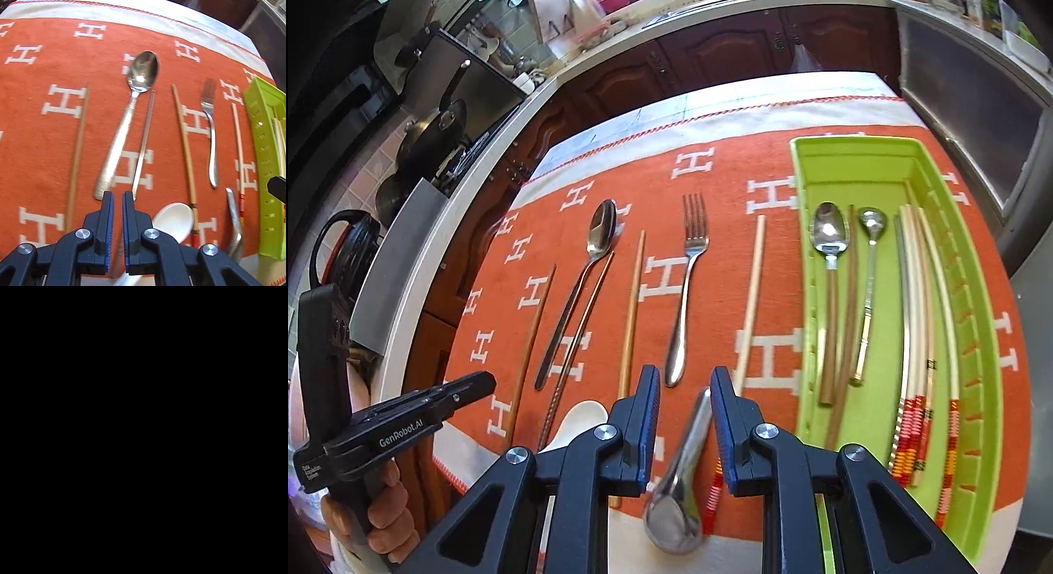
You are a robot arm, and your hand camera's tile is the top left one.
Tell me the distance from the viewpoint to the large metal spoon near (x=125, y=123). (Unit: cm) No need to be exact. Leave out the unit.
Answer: 22
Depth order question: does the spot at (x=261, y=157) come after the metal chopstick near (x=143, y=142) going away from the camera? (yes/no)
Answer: yes
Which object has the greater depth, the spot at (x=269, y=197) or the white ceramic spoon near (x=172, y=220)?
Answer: spot at (x=269, y=197)
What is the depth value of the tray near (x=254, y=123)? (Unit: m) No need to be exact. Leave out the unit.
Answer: 0.28
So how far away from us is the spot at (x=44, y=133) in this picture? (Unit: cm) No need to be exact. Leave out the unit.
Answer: 19
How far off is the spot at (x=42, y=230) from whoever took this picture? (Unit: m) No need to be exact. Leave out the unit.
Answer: 0.15
